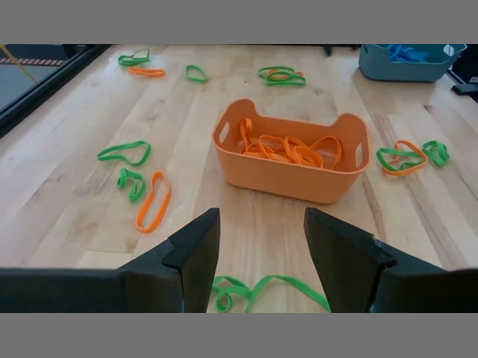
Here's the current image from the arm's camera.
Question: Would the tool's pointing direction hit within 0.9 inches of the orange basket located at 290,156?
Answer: nope

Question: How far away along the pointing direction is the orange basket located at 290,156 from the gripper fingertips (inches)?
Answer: 6.7 inches

